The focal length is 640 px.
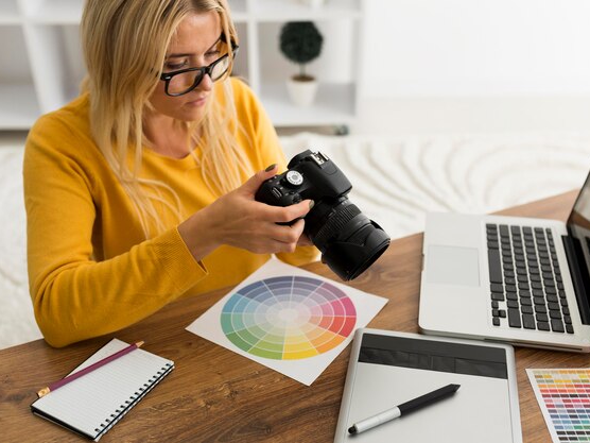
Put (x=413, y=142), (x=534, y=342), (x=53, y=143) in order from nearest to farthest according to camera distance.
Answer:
1. (x=534, y=342)
2. (x=53, y=143)
3. (x=413, y=142)

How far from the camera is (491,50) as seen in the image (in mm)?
3125

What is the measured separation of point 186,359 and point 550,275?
1.97 ft

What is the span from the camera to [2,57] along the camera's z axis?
2959 mm

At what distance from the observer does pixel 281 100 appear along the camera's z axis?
9.43 ft

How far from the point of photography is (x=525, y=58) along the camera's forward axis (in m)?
3.16

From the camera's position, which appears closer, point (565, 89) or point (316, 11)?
point (316, 11)

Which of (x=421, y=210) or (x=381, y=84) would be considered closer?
(x=421, y=210)

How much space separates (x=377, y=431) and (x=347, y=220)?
0.94 feet

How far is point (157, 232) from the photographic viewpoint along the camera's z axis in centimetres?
119

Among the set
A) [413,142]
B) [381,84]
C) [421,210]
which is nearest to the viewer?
[421,210]

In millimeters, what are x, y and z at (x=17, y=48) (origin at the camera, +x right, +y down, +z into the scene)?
(-1253, -781, 2938)

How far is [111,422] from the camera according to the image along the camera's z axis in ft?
2.72

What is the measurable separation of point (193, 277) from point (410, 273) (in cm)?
38

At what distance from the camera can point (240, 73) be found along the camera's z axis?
9.55 ft

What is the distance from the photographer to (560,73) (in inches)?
126

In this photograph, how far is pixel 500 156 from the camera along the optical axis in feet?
8.50

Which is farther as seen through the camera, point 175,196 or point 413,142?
point 413,142

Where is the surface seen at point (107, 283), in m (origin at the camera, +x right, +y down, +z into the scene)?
(-0.28, 0.09, 0.97)

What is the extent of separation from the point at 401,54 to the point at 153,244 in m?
2.42

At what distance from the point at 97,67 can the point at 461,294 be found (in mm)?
699

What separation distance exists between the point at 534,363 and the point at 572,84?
2.70 metres

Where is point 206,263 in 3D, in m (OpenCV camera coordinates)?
(-0.17, 0.08, 1.23)
